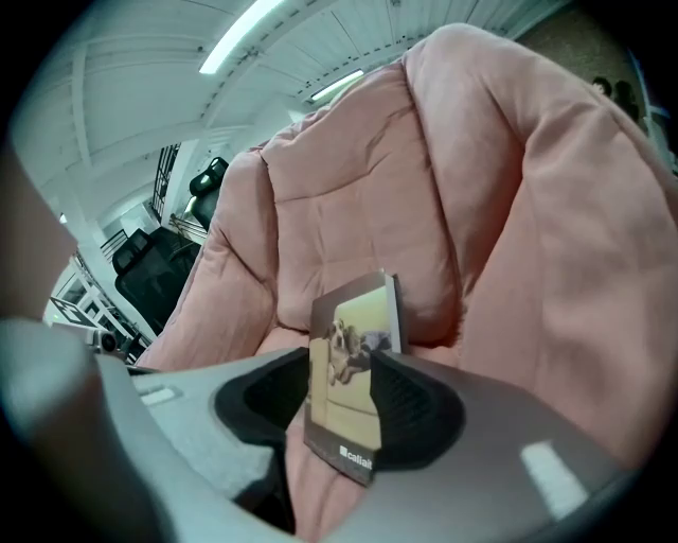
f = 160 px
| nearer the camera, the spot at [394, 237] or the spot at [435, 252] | spot at [435, 252] |
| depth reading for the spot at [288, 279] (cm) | 34 |
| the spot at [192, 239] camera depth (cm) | 397 |
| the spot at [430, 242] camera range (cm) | 19 |
